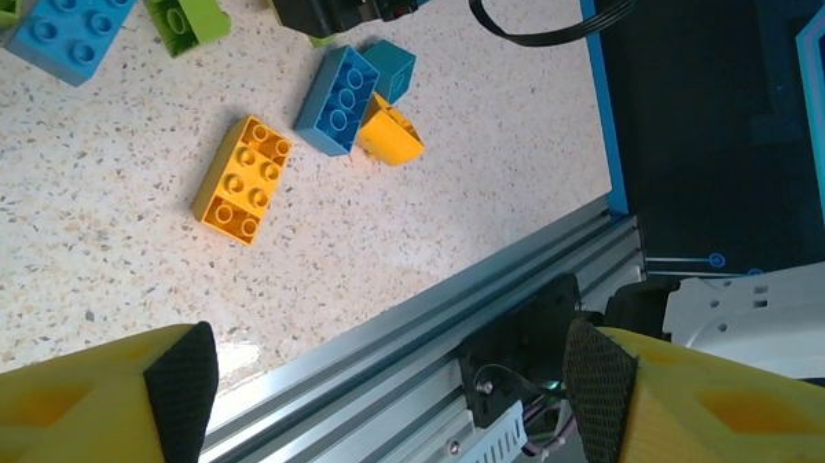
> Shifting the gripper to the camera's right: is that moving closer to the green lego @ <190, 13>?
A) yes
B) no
B) no
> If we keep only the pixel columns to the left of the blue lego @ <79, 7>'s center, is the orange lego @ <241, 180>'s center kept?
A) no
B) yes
A) no
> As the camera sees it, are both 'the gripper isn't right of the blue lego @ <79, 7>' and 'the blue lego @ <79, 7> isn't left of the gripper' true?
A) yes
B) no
B) no
